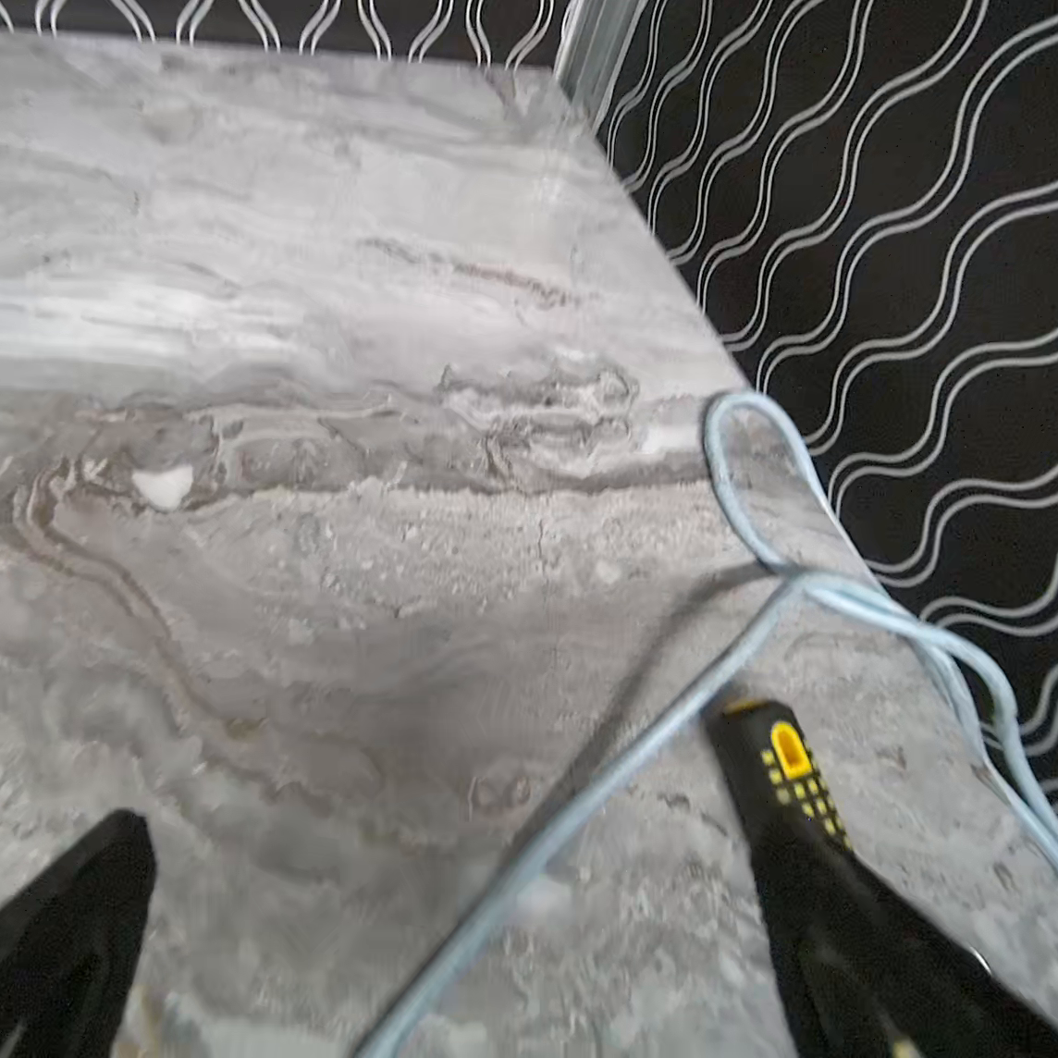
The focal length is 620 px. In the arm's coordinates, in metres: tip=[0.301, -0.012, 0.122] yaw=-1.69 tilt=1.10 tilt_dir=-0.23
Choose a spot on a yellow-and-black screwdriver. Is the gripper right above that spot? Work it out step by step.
Yellow-and-black screwdriver: pixel (786, 765)
Spot straight below the gripper: (382, 905)
Error right in the picture: about 0.128 m
Error up in the picture: about 0.039 m
Picture right, in the arm's axes = (cos(yaw), sin(yaw)) = (cos(-1.69), sin(-1.69)) = (-0.119, -0.993)
Picture up, in the arm's axes = (-sin(yaw), cos(yaw)) = (0.993, -0.119)
Move = error right * picture right + error up * picture up = 0.128 * (-0.119, -0.993) + 0.039 * (0.993, -0.119) = (0.023, -0.132) m
New position = tip + move = (0.301, -0.012) + (0.023, -0.132) = (0.324, -0.144) m
Distance to move = sqrt(0.023^2 + (-0.132)^2) = 0.134 m
Lined up (within 0.02 m)? 0.134 >= 0.02, so no
